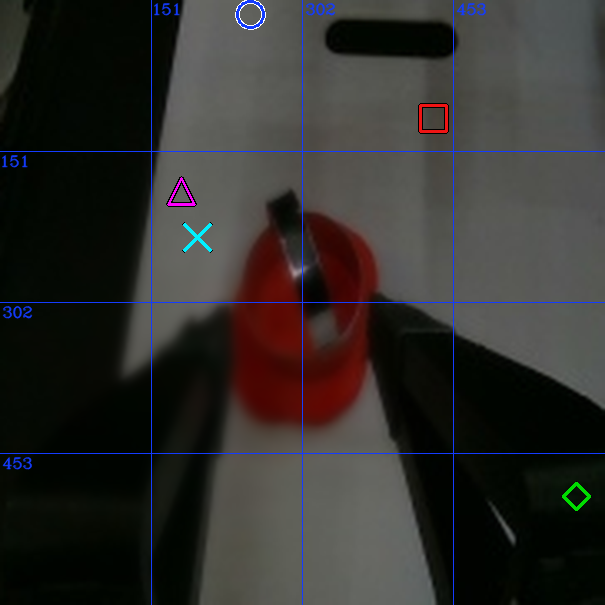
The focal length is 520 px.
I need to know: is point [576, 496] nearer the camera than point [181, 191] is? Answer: yes
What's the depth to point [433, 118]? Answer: 30.0 cm
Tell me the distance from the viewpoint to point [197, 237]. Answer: 28.7 cm
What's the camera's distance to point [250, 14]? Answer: 32.5 cm
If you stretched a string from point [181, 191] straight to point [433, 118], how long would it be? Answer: 14.9 cm
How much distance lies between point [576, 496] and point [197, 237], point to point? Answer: 23.8 cm
